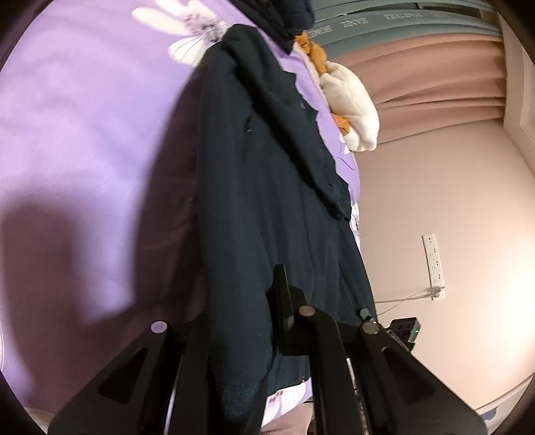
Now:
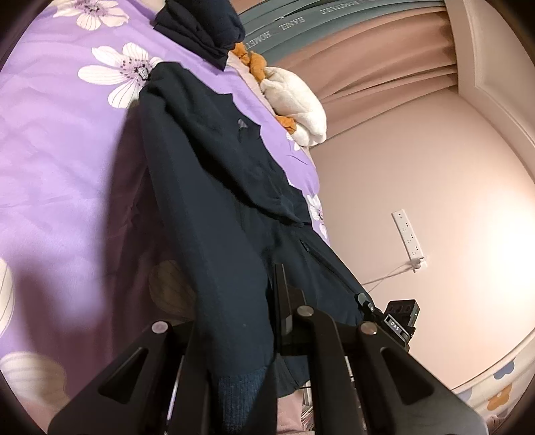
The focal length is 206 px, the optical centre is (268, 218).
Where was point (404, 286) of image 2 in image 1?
[420, 311]
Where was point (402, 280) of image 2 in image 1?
[418, 305]
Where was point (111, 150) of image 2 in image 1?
[168, 113]
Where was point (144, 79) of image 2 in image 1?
[212, 40]
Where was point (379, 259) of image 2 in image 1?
[401, 279]
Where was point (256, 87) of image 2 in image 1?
[317, 80]
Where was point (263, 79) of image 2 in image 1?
[324, 73]
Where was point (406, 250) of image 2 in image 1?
[429, 276]
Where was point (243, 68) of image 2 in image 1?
[306, 57]
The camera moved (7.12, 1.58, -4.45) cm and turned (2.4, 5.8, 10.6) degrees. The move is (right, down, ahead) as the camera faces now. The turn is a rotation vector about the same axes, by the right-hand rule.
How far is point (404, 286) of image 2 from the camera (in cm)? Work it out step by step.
Same point in image 1: (420, 311)
Lens distortion: too large to triangulate
Depth by eye ≈ 93.8 cm
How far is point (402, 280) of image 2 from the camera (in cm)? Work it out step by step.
Same point in image 1: (418, 305)
Lens distortion: too large to triangulate
Depth by eye ≈ 95.8 cm
